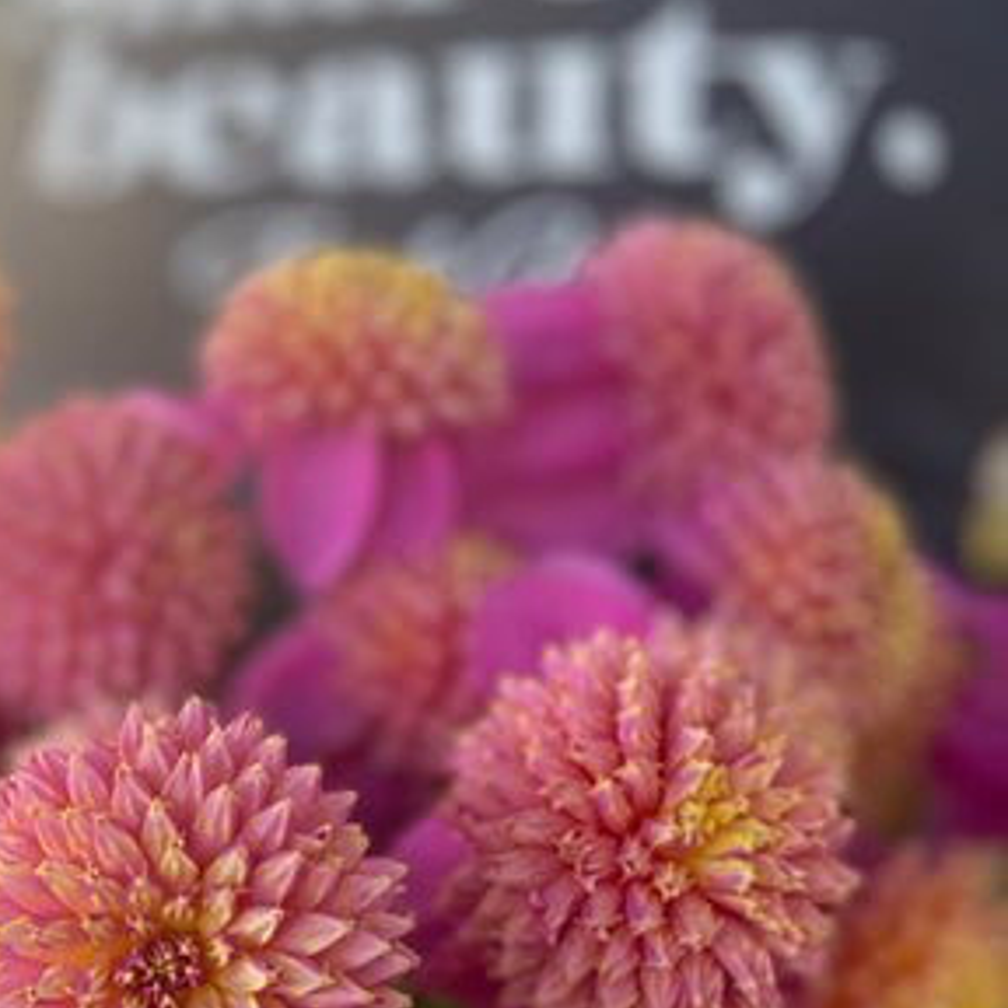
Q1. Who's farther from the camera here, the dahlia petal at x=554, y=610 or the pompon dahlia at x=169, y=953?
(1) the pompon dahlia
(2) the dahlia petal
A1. 2

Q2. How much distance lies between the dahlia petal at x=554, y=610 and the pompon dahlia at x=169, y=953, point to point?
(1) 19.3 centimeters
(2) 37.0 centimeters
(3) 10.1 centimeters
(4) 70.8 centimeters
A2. 1

